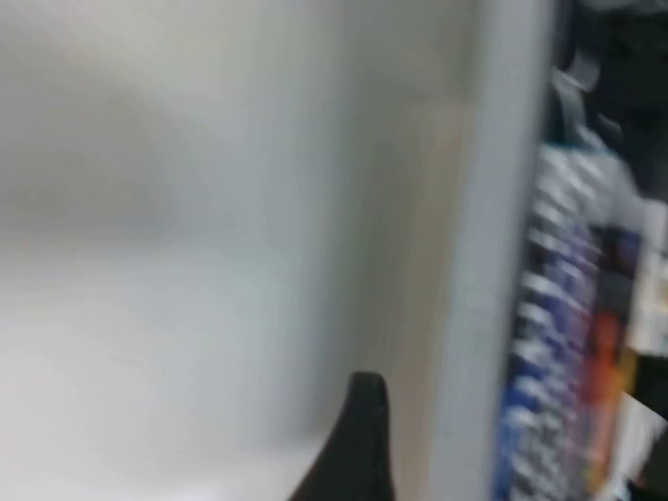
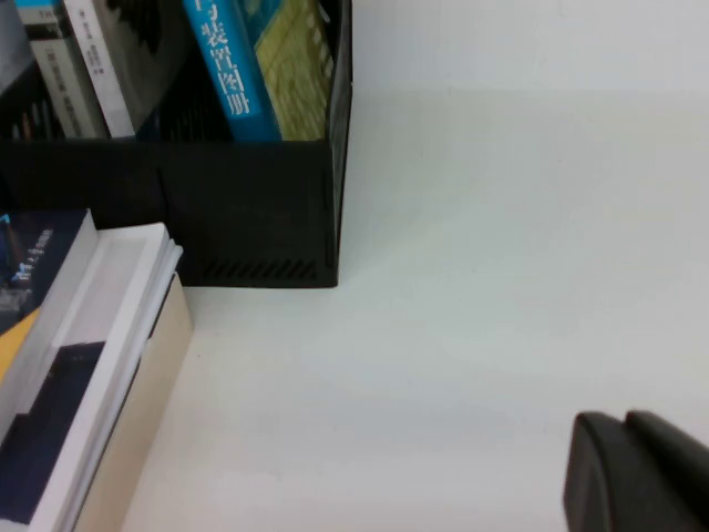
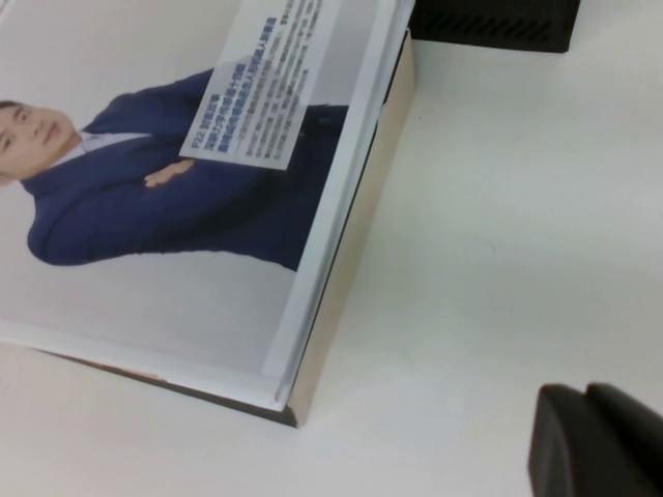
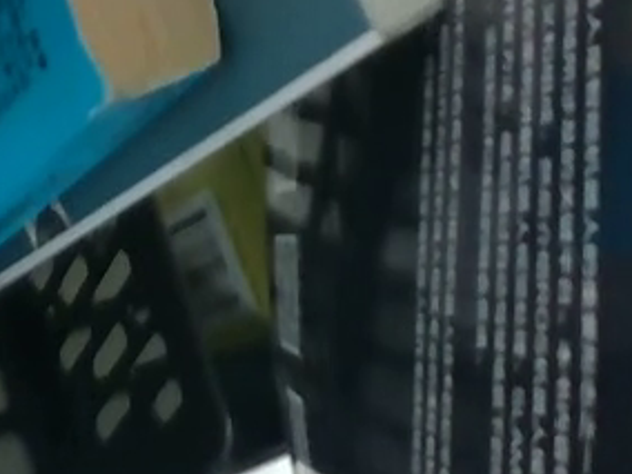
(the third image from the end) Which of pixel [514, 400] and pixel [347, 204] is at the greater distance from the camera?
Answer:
Pixel [347, 204]
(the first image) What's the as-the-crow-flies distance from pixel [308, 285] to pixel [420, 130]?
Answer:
Roughly 86 millimetres
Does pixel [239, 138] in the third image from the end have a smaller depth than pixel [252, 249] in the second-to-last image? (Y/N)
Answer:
N
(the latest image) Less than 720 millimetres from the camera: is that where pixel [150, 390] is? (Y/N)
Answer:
Y
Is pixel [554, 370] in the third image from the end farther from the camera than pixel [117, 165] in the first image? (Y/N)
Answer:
Y
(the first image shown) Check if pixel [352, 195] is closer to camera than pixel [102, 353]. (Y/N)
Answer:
N
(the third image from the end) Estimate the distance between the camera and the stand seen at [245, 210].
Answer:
Roughly 341 millimetres
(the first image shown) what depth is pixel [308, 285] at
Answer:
Roughly 193 millimetres
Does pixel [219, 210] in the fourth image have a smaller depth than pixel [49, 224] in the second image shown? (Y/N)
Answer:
N
